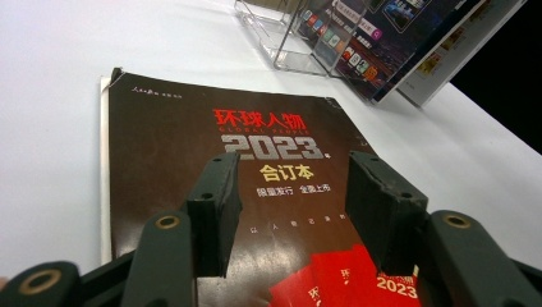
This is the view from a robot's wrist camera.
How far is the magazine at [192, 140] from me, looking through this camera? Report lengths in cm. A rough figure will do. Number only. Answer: 18
